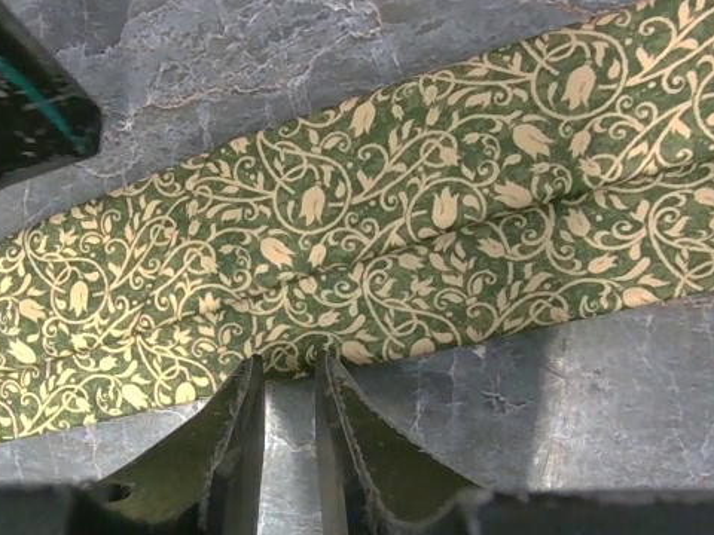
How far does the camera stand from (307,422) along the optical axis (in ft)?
0.503

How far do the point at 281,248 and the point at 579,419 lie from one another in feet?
0.245

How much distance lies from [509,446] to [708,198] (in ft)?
0.213

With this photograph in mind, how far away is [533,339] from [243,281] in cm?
6.6

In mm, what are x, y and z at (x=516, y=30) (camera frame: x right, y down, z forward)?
(34, -51, 146)

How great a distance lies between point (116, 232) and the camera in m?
0.151

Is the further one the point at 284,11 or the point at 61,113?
the point at 284,11

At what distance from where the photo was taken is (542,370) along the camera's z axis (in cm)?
14.4

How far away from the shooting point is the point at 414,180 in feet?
0.456

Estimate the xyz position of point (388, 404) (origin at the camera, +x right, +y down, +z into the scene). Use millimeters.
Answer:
(7, 32, 150)

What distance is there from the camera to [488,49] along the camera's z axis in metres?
0.146

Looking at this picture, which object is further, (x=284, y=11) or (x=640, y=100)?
(x=284, y=11)

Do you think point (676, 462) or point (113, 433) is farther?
point (113, 433)

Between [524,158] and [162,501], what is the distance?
9.9 centimetres

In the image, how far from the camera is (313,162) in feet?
0.470

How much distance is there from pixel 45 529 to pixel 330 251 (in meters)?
0.112

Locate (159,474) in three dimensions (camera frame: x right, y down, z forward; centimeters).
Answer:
(-2.5, 2.6, 7.8)

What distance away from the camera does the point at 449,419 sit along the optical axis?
5.81 inches

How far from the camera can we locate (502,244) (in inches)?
5.47

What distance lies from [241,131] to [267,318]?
4.6 centimetres

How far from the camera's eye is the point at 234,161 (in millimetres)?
147
